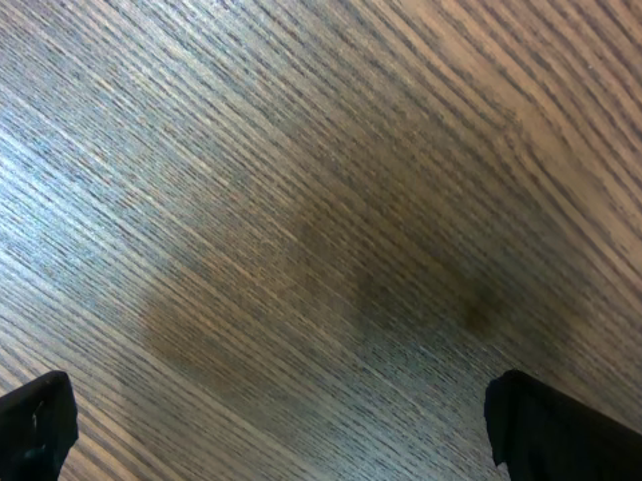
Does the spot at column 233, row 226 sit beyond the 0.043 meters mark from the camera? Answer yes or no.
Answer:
Yes.
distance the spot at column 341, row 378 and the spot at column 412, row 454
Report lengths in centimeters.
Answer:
3.1 centimeters.
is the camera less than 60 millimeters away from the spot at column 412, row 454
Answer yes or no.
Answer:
No.
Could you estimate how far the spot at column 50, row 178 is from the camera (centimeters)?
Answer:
10.0 centimeters.
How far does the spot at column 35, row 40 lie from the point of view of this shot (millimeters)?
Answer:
91 millimeters.
